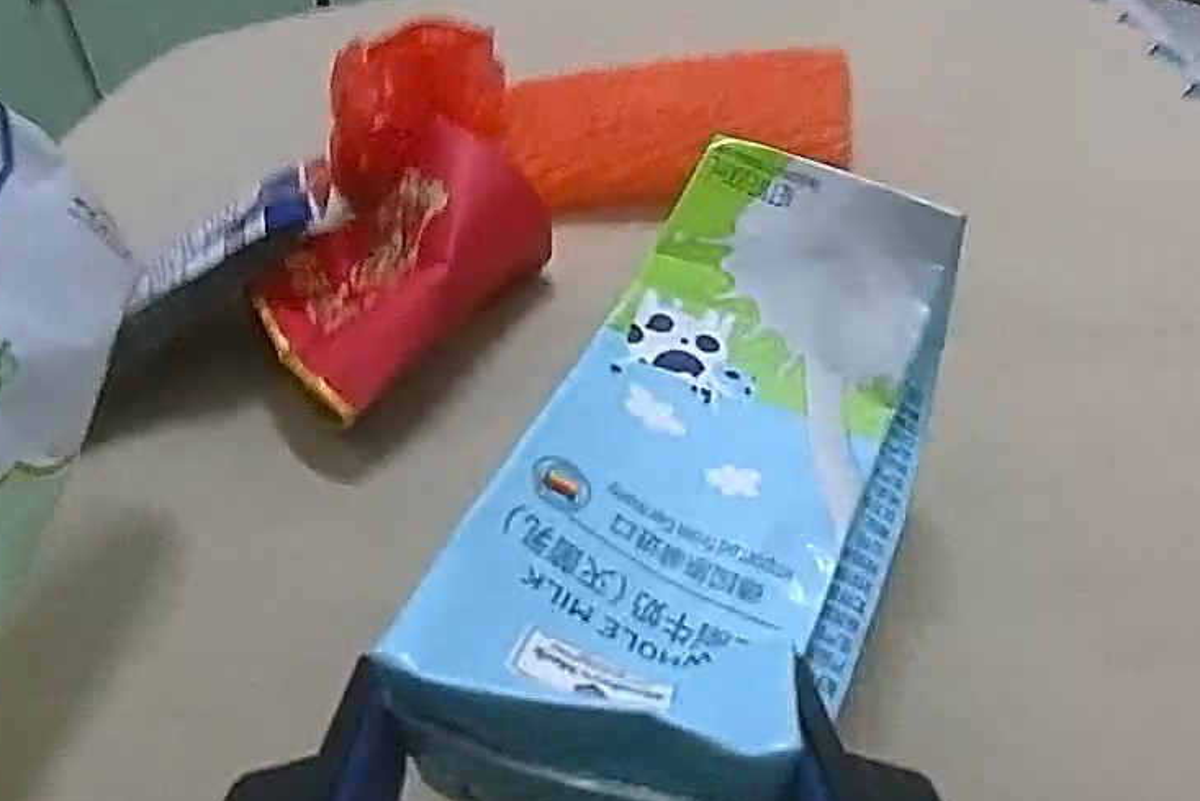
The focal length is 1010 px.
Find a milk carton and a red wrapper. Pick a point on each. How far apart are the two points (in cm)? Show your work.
Milk carton: pixel (711, 484), depth ≈ 13.1 cm
Red wrapper: pixel (416, 271), depth ≈ 24.4 cm
Difference in the image plane ≈ 7.5 cm
Depth difference = 24.4 - 13.1 = 11.3 cm
Distance = sqrt(difference in the image plane^2 + depth difference^2) = sqrt(7.5^2 + 11.3^2) = 13.6 cm
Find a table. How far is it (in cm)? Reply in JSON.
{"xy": [1153, 516], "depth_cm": 18.6}
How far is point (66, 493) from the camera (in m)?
0.25
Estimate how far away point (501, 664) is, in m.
0.10
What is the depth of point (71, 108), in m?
1.35
